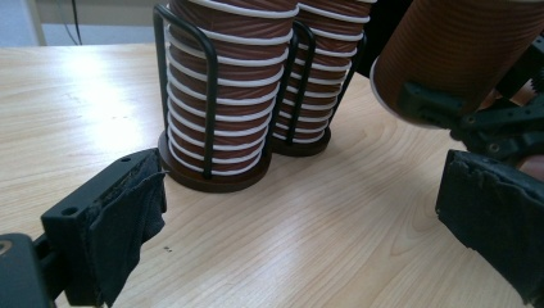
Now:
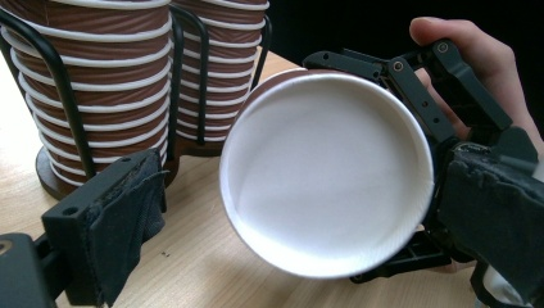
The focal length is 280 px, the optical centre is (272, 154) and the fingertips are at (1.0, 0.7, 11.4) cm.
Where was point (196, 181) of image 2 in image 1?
[286, 177]
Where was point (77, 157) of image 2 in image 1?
[200, 143]
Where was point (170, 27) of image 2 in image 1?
[292, 35]
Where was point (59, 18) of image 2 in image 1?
[221, 24]
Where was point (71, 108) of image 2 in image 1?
[211, 99]
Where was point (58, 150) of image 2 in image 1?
[184, 135]
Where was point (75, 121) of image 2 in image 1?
[210, 110]
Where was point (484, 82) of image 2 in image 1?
out of view
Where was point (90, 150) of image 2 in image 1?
[213, 138]
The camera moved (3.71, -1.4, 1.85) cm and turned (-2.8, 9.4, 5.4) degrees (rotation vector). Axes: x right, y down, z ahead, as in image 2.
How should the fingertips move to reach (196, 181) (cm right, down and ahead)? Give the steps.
Match in image 1: (286, 177)
Lens distortion: small
Corrected for the turn = (286, 177) rotated by (2.8, -9.4, -5.4) degrees = (241, 164)
Disparity in x = 241 − 196 = 45 px
Pixels from centre = 241 − 272 = -31 px
Depth = (focal length × move right − pixels from centre × move ahead) / disparity = (280 × 3.71 − (-31) × 1.85) / 45 = (1038.8 − (-57.35)) / 45 = 1096.15 / 45 = 24.4 cm
Right of the camera = (x − centre x) × depth / focal length = (196 − 272) × 24.4 / 280 = -6.6 cm
Down from the camera = (y − centre y) × depth / focal length = (181 − 154) × 24.4 / 280 = 2.4 cm
Offset = (right, down, depth) − fingertips = (-6.6, 2.4, 24.4) − (1.0, 0.7, 11.4) = (-7.6, 1.7, 13.0) cm
If I closed now, would that point be between the fingertips? no
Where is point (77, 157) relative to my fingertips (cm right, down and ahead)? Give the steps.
Match in image 1: (200, 143)
Lens distortion: small
Corrected for the turn = (200, 143) rotated by (2.8, -9.4, -5.4) degrees = (147, 138)
Disparity in x = 147 − 77 = 70 px
Pixels from centre = 147 − 272 = -125 px
Depth = (focal length × move right − pixels from centre × move ahead) / disparity = (280 × 3.71 − (-125) × 1.85) / 70 = (1038.8 − (-231.25)) / 70 = 1270.05 / 70 = 18.1 cm
Right of the camera ≈ -12.8 cm
Down from the camera ≈ 0.2 cm
Offset = (right, down, depth) − fingertips = (-12.8, 0.2, 18.1) − (1.0, 0.7, 11.4) = (-13.8, -0.5, 6.7) cm
If I closed now, would that point be between the fingertips? no
